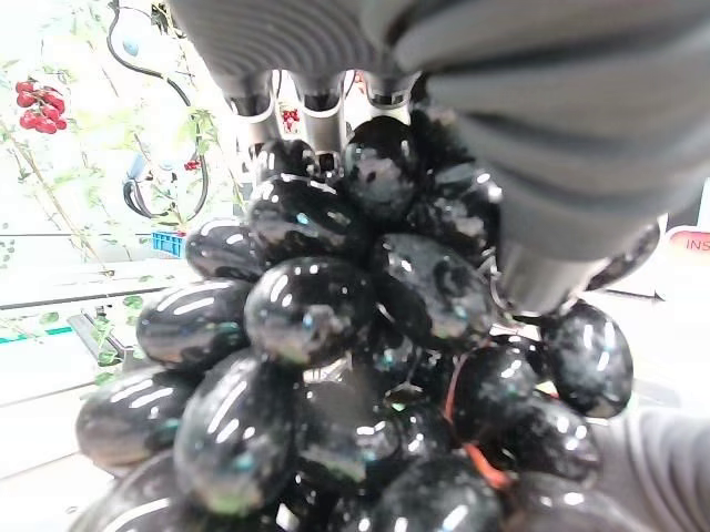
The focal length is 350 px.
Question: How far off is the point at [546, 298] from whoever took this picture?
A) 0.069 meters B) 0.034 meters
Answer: A

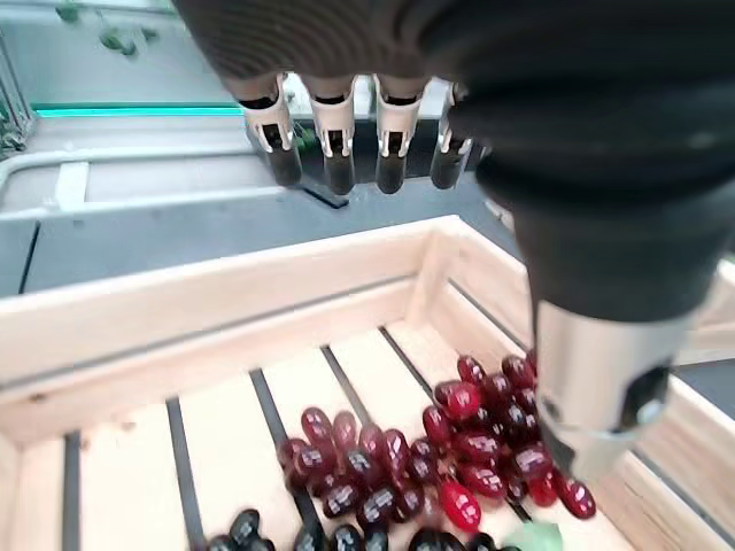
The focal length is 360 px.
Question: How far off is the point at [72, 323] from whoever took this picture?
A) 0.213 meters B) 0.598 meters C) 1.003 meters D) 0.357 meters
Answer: A

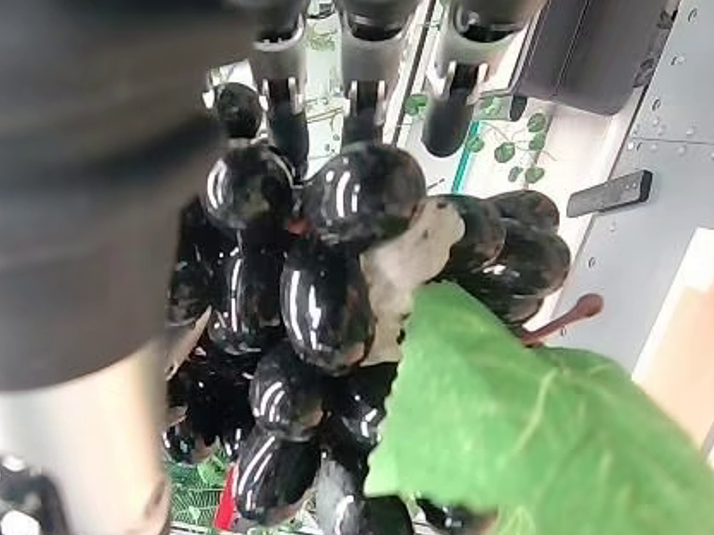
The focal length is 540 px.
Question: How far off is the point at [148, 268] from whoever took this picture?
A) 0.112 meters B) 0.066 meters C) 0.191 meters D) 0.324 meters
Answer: B

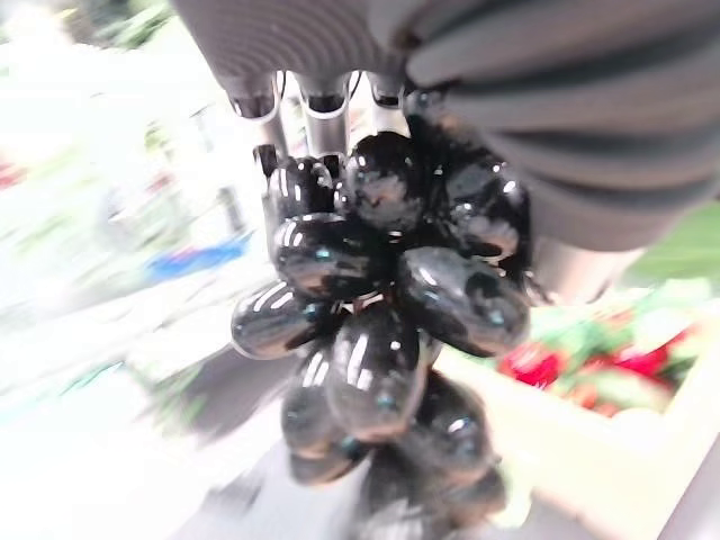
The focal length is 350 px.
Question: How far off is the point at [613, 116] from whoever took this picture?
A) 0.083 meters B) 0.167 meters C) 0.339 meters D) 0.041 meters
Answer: D

